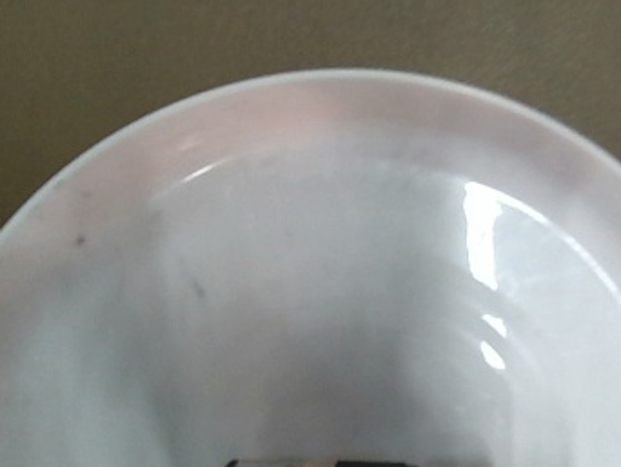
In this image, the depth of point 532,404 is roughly 16 cm.
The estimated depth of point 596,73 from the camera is 16 cm.
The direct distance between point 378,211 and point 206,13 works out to 6 cm.
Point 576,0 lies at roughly 16 cm from the camera.
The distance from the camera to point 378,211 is 16 cm.
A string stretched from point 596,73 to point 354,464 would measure 10 cm.
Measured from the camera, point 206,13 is 17 cm away.
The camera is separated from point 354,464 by 15 cm.
